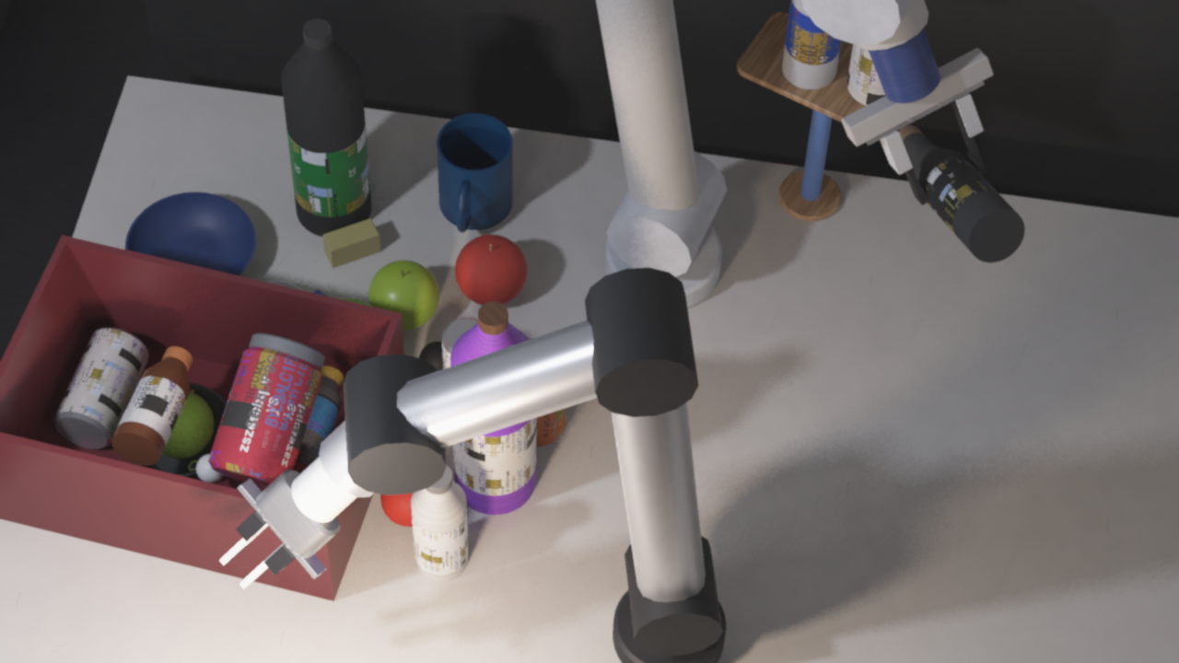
Quick check: how far is the can @ (101, 388) from the jar @ (267, 410)?
A: 12 cm B: 26 cm C: 113 cm D: 54 cm
=> B
How far is the bowl @ (195, 232) away from the block @ (351, 243)?
A: 30 cm B: 12 cm C: 19 cm
=> C
For this image, determine the depth of the block @ (351, 243).
A: 290 cm B: 412 cm
=> A
what is distance of the can @ (101, 388) to the camera
A: 274 cm B: 443 cm
=> A
depth of the bowl @ (195, 232)
A: 531 cm B: 294 cm
=> B
